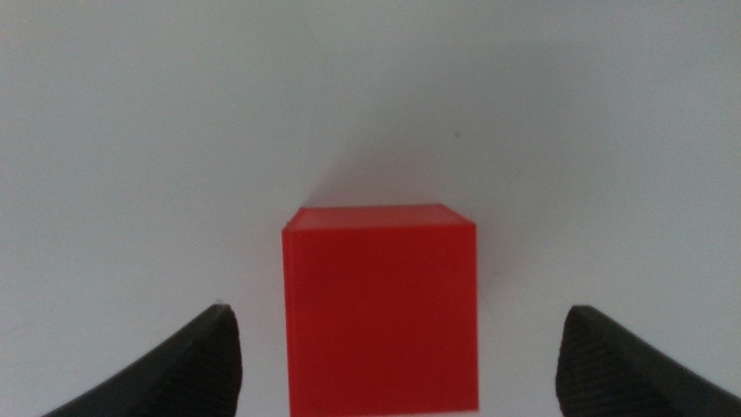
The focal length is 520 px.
Sighting down the gripper, is the small matte red cube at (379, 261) within 3 cm of that line? (Y/N)
Y
what depth is the small matte red cube at
(in centimetres)
13.5 cm
